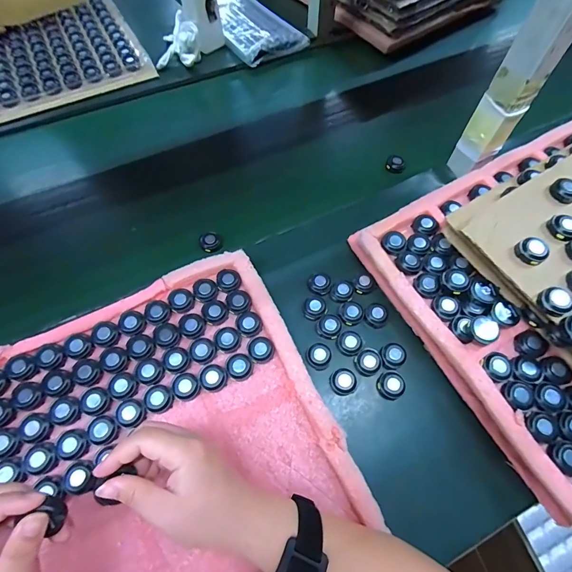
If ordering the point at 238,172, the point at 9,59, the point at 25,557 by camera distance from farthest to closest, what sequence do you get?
the point at 9,59, the point at 238,172, the point at 25,557

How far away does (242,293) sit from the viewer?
417mm

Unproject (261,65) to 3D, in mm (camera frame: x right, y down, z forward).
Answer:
(-49, -437, 669)

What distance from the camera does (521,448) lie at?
1.070ft

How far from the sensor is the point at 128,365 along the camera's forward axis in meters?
0.378

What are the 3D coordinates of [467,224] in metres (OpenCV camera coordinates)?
(0.208, -0.070, 0.387)

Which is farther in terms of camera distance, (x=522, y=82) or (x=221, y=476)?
(x=522, y=82)

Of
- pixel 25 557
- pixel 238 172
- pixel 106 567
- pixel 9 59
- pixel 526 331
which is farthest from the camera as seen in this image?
pixel 9 59

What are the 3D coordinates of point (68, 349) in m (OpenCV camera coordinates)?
(-0.240, 0.070, 0.372)

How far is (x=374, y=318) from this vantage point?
416 mm

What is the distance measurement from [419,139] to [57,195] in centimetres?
63.5

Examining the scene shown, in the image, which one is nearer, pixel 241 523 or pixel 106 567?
pixel 241 523

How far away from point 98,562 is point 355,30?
0.949m

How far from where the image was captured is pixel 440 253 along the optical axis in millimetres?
417

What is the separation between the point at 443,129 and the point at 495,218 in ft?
1.110

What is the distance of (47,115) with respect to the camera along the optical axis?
2.007 ft

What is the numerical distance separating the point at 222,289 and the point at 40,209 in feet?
1.103

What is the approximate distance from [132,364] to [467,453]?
38.6cm

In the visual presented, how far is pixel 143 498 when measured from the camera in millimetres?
250

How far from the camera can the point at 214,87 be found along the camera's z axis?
690mm

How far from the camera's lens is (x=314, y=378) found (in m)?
0.401

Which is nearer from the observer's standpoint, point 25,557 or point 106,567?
point 25,557

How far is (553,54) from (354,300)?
0.338 meters
